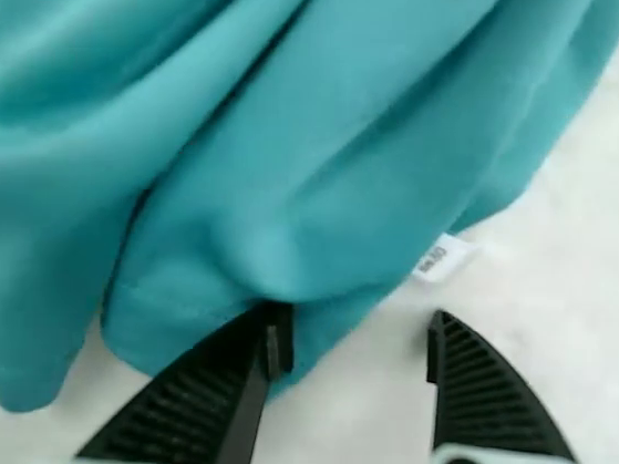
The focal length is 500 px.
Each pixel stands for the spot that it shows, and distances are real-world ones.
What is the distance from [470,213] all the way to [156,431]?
7.7cm

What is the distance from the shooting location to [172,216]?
118 millimetres

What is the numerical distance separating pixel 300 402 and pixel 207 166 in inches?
2.55

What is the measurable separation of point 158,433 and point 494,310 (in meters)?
0.077

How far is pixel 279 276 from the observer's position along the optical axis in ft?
0.390

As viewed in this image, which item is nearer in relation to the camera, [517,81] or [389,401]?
[517,81]

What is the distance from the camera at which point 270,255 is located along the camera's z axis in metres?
0.118

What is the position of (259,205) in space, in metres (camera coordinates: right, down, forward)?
(-0.011, -0.006, 0.115)

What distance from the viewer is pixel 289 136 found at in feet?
0.359

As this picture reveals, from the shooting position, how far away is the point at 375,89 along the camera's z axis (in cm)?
10.4

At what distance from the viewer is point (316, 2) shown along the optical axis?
0.339 ft

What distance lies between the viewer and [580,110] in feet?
0.334

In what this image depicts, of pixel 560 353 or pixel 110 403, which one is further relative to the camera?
pixel 110 403

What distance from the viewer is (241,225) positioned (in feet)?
0.382

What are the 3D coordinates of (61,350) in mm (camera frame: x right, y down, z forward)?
(-64, 31, 130)

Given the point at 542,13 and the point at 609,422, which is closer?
the point at 542,13

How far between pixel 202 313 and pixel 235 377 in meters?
0.030

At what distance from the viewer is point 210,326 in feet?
0.413

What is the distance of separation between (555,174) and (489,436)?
0.056 meters

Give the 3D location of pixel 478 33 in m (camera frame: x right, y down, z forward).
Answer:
(0.034, -0.040, 0.101)

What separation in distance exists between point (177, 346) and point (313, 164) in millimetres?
59
